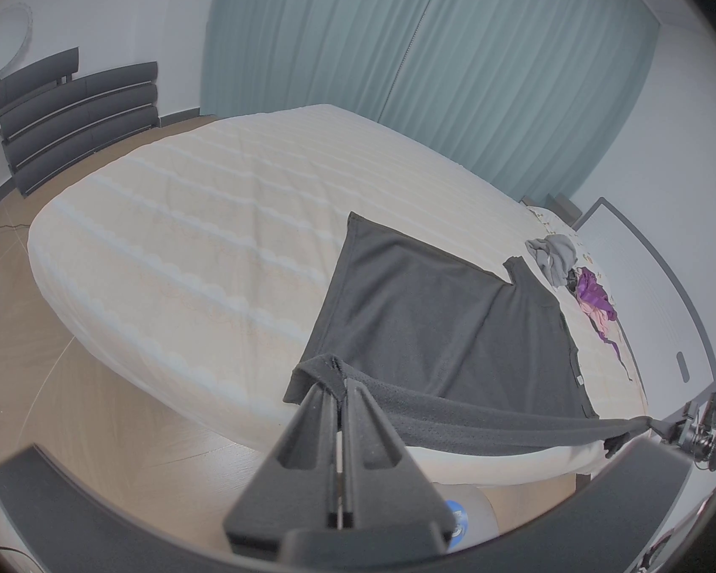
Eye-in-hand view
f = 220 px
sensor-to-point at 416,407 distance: 0.194 m.
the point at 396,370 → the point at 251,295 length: 0.168 m.
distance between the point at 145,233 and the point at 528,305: 0.686 m.
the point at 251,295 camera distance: 0.210 m.
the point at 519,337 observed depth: 0.341 m.
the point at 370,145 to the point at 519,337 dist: 0.731 m.
